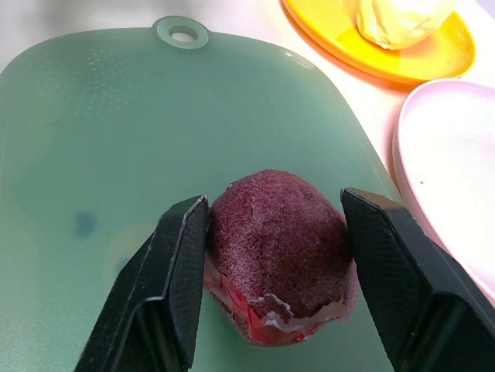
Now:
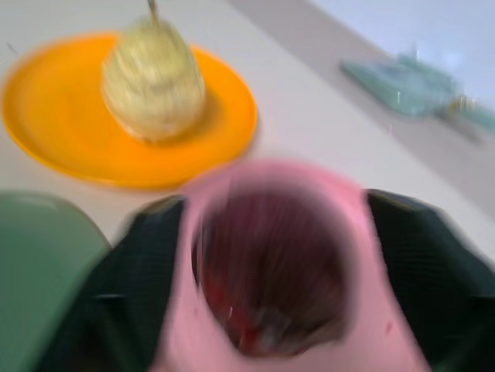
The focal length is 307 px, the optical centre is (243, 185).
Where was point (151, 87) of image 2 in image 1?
out of view
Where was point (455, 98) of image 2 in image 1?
out of view
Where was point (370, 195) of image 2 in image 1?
on the gripper
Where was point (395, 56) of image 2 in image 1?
out of view
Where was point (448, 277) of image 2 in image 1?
on the gripper
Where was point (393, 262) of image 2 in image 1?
on the gripper
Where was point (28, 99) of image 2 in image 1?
out of view
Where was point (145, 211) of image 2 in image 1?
on the gripper
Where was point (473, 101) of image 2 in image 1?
out of view
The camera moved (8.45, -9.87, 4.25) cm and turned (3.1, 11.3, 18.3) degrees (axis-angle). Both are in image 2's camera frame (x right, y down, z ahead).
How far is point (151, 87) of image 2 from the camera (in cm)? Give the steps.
Match in image 1: out of view, so can't triangulate
Depth ≈ 21.6 cm
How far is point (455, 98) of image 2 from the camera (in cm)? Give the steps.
Match in image 1: out of view, so can't triangulate
Depth ≈ 43.3 cm
